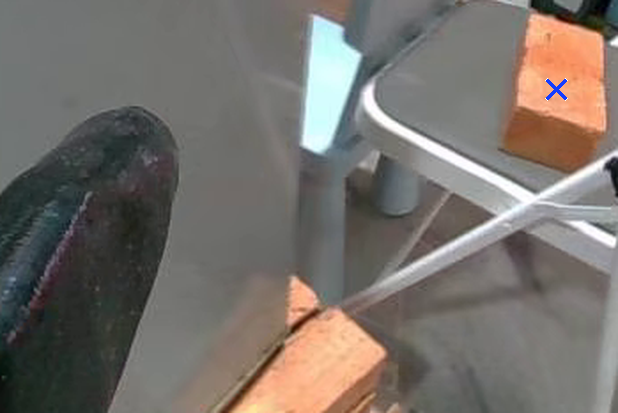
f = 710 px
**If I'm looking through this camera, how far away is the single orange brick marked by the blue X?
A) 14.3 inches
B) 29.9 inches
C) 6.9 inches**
B

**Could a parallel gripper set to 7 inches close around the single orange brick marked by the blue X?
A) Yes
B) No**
A

